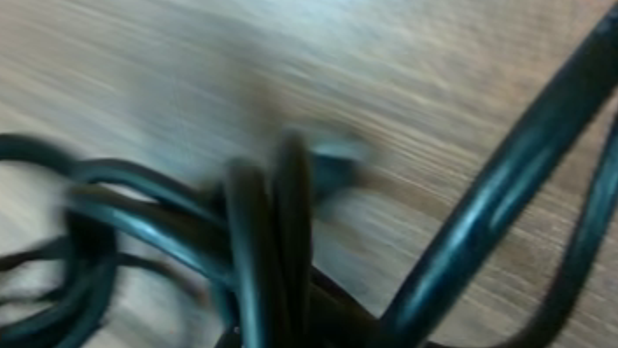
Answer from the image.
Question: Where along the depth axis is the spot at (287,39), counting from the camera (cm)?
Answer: About 19.8 centimeters

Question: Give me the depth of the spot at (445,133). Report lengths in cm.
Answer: About 17.6 centimeters

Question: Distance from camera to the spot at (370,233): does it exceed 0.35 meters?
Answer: No

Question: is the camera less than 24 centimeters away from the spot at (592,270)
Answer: Yes

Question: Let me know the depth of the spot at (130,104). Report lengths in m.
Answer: About 0.247 meters

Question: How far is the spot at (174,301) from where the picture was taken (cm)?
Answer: About 26.0 centimeters

